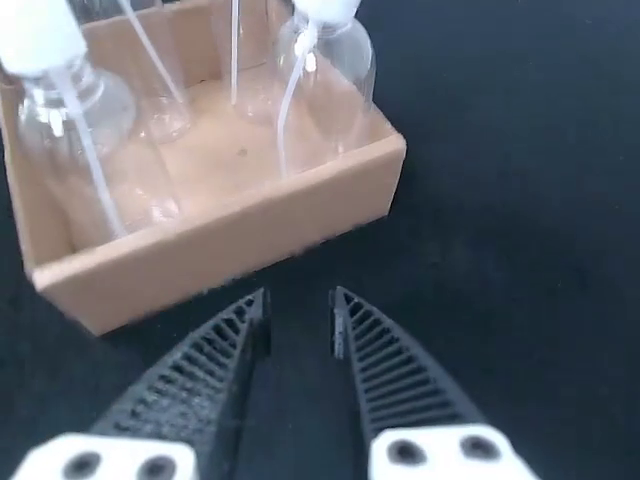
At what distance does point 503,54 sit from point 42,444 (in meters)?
0.33

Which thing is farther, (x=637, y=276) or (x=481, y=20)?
(x=481, y=20)

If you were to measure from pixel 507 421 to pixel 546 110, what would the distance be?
7.17 inches

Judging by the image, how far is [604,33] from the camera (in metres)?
0.31

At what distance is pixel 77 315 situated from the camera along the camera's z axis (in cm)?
18.0

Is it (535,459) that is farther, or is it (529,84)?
(529,84)

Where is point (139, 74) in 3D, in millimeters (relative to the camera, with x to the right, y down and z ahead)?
(-92, -84, 241)

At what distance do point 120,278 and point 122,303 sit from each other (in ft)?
0.06

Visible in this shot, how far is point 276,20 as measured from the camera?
0.25 meters

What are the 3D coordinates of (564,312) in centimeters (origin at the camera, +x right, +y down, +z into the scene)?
(10.9, 3.4, 19.9)

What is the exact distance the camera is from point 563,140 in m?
0.25

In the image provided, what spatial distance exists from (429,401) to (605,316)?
0.489 feet

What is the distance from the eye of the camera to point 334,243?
0.22 metres

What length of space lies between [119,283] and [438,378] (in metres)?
0.13

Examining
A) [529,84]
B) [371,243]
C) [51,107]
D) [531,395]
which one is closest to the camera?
[51,107]

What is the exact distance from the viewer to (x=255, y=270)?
214 millimetres

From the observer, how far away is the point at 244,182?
0.24 metres

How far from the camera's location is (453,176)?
0.24 meters

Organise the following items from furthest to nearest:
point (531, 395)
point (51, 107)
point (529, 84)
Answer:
point (529, 84)
point (531, 395)
point (51, 107)

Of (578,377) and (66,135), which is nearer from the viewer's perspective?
(66,135)

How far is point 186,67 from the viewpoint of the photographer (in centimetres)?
27.4

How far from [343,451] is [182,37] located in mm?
231

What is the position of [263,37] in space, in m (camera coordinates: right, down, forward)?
(-0.028, -0.110, 0.254)
